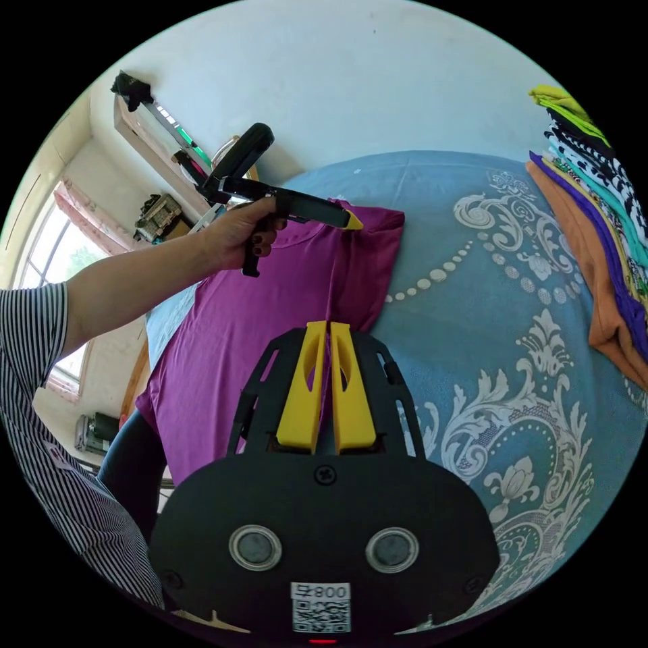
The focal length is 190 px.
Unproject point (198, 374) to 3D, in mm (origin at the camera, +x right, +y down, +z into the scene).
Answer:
(-376, 133, 477)

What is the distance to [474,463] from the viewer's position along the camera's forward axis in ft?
0.499

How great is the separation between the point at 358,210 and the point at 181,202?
3492 mm

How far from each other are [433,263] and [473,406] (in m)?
0.250

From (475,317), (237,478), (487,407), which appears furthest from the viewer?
(475,317)

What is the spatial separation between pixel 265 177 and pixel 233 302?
1.211 metres

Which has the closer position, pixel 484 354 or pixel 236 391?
pixel 484 354

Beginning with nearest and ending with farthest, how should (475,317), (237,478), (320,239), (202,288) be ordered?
(237,478), (475,317), (320,239), (202,288)

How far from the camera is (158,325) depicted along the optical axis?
38.24 inches

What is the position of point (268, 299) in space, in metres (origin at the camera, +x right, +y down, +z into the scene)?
(-0.148, -0.079, 0.474)

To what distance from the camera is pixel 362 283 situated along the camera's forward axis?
1.151 ft

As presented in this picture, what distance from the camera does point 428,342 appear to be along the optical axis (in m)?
0.252

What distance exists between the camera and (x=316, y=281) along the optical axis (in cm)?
42.0

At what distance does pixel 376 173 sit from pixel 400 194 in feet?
0.737

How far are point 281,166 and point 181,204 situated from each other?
2639 mm

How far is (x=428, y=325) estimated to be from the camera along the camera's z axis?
0.263 metres

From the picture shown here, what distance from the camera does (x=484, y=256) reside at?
0.853 feet

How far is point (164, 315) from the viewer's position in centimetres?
98.4

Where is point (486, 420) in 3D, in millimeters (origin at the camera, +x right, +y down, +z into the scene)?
(199, 113, 169)

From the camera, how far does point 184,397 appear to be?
1.520ft

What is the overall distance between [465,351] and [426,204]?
1.270 feet

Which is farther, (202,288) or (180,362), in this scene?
(202,288)

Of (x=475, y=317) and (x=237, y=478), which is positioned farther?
(x=475, y=317)
